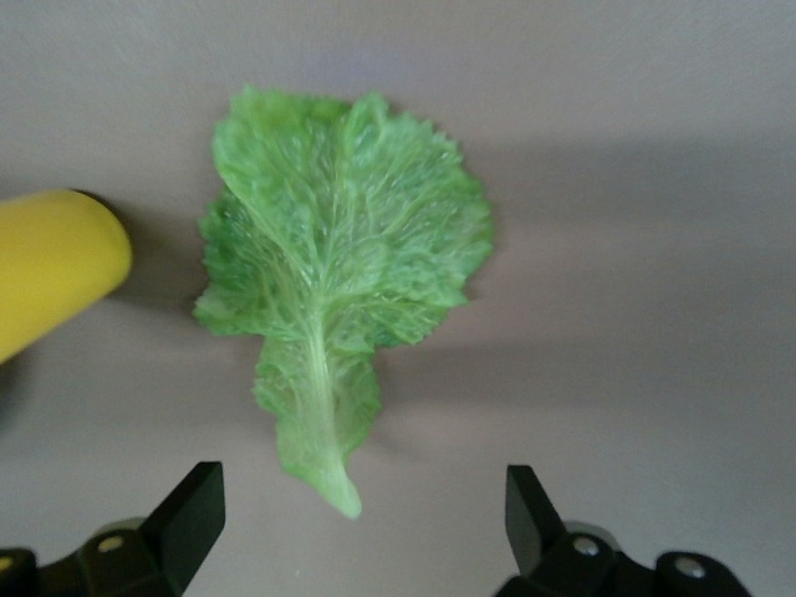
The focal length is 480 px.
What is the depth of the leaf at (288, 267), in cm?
20.5
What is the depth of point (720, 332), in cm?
21.9
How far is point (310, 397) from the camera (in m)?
0.20
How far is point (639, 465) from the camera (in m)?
0.25
